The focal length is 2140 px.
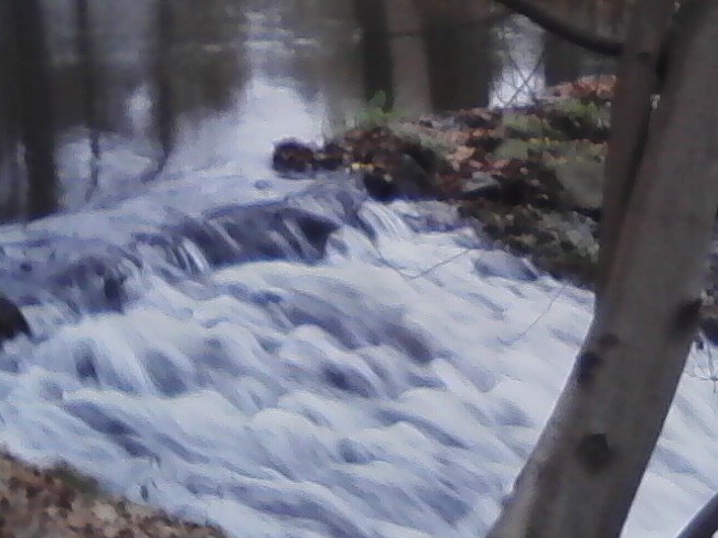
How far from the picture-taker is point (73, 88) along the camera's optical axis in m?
20.5

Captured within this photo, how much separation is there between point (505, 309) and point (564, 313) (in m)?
0.41

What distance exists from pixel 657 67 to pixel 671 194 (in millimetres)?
553

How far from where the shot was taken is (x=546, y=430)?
8233 mm

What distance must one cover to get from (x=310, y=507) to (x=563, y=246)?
510 centimetres

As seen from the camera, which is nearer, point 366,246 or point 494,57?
point 366,246

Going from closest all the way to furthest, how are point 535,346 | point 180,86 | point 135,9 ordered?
point 535,346 < point 180,86 < point 135,9

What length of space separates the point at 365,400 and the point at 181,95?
7572mm

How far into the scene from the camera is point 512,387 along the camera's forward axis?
13.5 metres

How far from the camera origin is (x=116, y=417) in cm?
1197

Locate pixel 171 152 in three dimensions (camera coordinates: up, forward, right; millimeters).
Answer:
(954, 17572, -1533)

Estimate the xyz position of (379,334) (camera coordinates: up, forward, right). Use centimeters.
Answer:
(-42, 1385, 14)

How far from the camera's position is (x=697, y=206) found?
8.03m

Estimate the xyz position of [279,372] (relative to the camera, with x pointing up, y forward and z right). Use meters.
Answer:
(-0.62, 13.04, -0.48)

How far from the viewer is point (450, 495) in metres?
11.9

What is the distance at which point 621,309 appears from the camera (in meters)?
8.02

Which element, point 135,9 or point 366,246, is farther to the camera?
point 135,9

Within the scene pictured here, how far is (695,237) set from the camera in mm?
8024

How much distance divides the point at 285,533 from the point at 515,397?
2858 mm

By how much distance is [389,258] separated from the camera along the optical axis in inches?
596

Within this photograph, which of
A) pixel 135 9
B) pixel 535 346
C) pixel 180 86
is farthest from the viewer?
pixel 135 9

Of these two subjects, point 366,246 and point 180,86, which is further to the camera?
point 180,86

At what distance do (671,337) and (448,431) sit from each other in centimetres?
480
